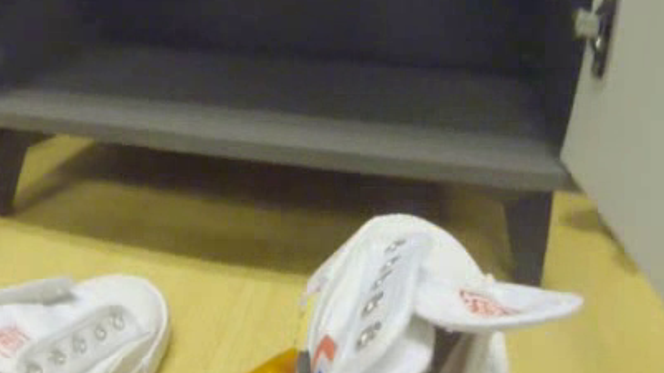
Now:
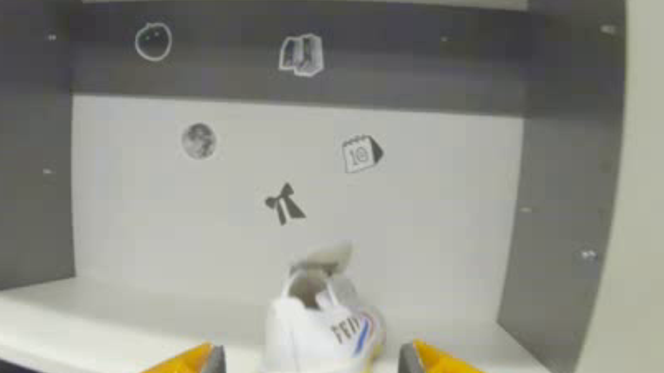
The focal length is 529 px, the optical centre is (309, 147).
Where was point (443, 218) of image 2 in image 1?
out of view
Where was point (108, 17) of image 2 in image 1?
out of view
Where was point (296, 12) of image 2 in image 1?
out of view
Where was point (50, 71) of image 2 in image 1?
out of view
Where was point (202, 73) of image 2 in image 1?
out of view
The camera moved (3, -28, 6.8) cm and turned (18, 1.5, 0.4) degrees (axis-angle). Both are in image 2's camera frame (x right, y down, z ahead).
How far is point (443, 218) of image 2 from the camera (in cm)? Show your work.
Match in image 1: out of view, so can't triangulate
Depth by eye ≈ 51.5 cm
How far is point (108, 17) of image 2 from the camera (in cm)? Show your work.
Match in image 1: out of view, so can't triangulate
Depth by eye ≈ 54.8 cm
